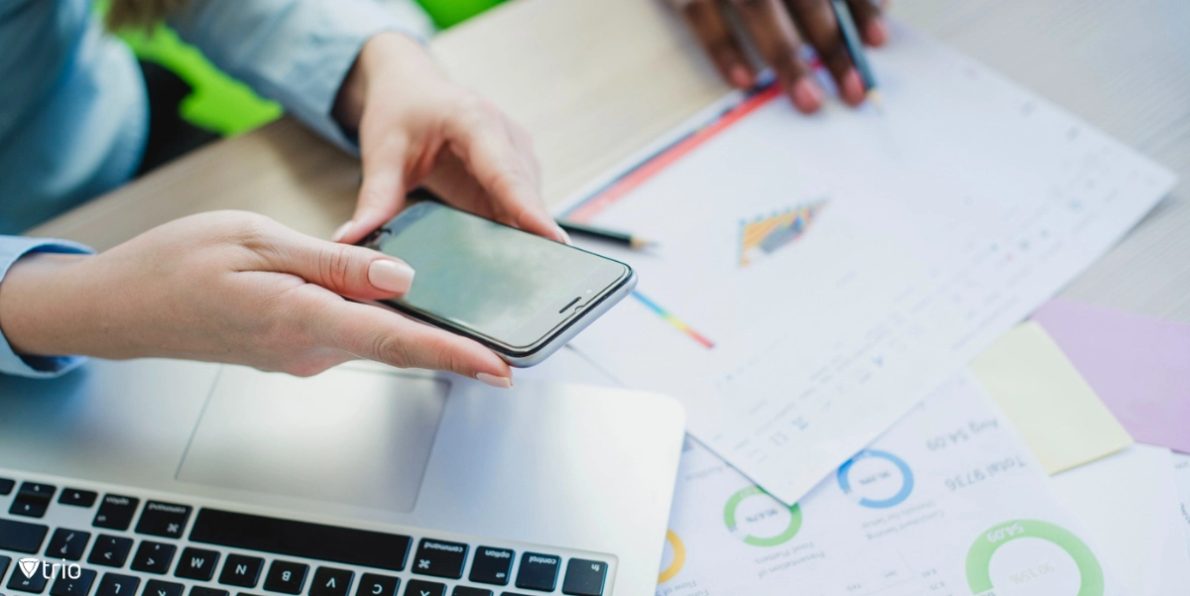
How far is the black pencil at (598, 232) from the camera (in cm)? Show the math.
Edge pixels: (555, 220), (653, 245)
Real size parallel to the image plane: about 6.7 cm
Size in pixels = sqrt((653 - 555)^2 + (245 - 220)^2) = 101 px
Focal length: about 790 px
Distance = focal length * real size / size in pixels = 790 * 6.7 / 101 = 52.4 cm
